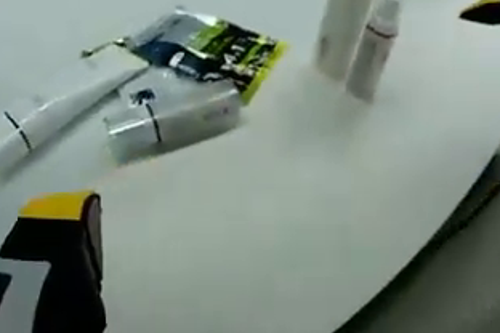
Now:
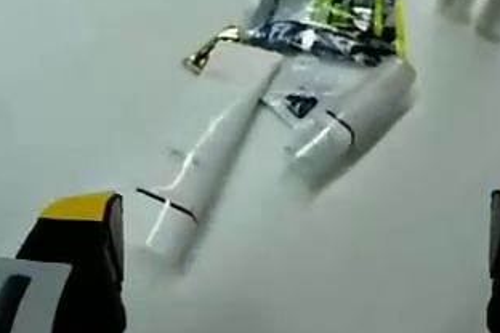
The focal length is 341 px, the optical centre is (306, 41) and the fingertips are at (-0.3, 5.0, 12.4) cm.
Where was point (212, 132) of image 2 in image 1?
[67, 96]
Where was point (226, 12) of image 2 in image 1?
[133, 28]
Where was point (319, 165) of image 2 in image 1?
[127, 146]
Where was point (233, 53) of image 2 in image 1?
[112, 54]
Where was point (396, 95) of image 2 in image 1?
[215, 111]
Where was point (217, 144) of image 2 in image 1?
[66, 105]
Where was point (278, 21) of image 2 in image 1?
[162, 41]
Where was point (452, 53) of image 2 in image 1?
[309, 100]
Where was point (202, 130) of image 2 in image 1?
[61, 93]
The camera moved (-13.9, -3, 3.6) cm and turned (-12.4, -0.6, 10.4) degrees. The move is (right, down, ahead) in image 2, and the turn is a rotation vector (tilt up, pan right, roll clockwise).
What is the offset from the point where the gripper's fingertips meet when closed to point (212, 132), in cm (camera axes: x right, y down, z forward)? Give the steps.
In image 1: (67, 96)
Lens distortion: too large to triangulate
Depth by eye ≈ 22.1 cm
Right of the camera ≈ -6.5 cm
Down from the camera ≈ 6.2 cm
From the fingertips = (right, down, depth) - fingertips = (-6.5, 6.2, 22.1) - (-0.3, 5.0, 12.4) = (-6.2, 1.2, 9.7) cm
Would closing now pinch that exact spot? no
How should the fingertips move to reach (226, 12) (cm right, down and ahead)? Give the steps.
In image 1: (133, 28)
Lens distortion: too large to triangulate
Depth by eye ≈ 34.3 cm
Right of the camera ≈ -8.2 cm
Down from the camera ≈ -3.0 cm
From the fingertips = (right, down, depth) - fingertips = (-8.2, -3.0, 34.3) - (-0.3, 5.0, 12.4) = (-7.9, -8.0, 21.9) cm
Would closing now pinch that exact spot? no
